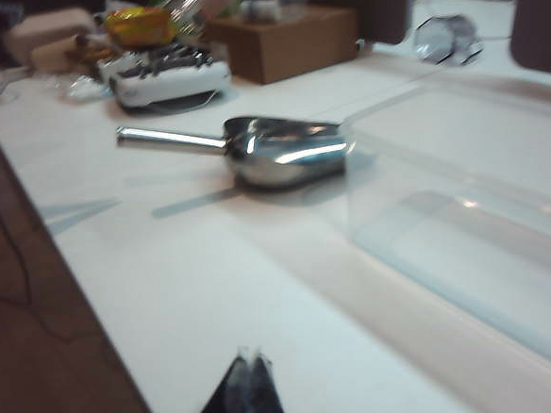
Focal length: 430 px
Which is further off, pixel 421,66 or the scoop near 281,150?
Pixel 421,66
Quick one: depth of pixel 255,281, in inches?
12.9 inches
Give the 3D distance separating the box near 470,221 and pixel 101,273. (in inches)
12.1 inches
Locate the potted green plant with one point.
I can't spot any potted green plant.
